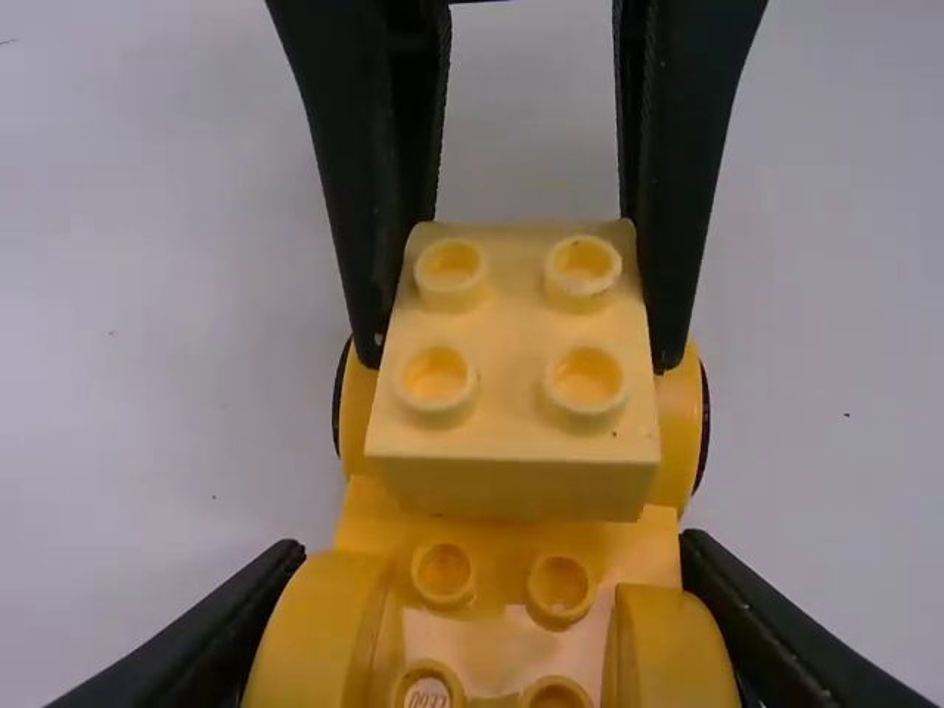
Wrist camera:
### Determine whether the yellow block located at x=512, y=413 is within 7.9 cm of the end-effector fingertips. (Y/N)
Y

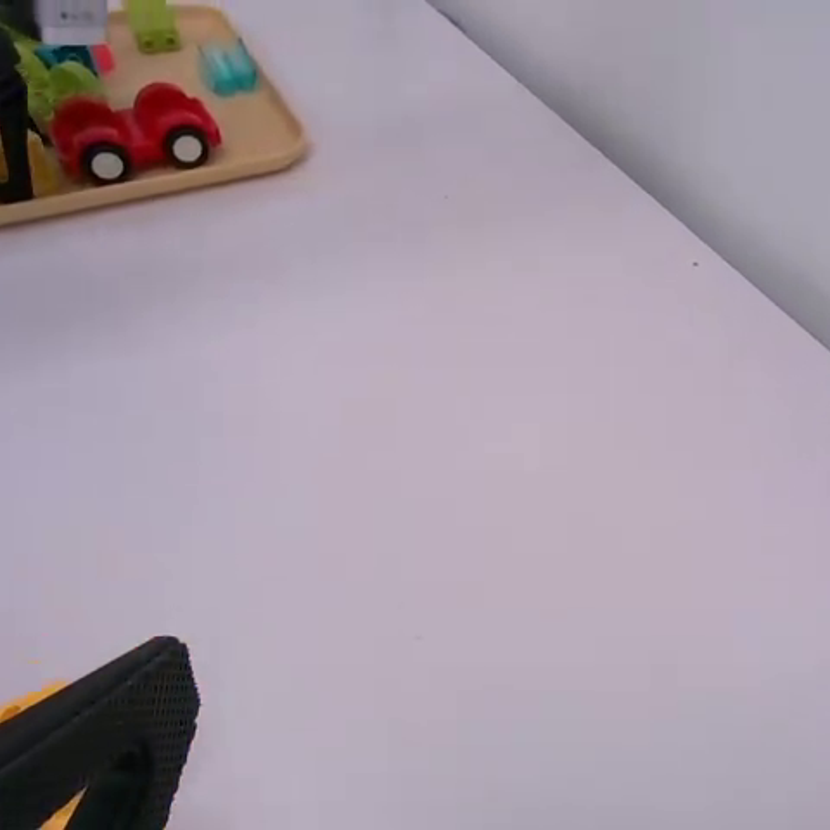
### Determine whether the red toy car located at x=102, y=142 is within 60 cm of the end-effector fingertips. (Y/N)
Y

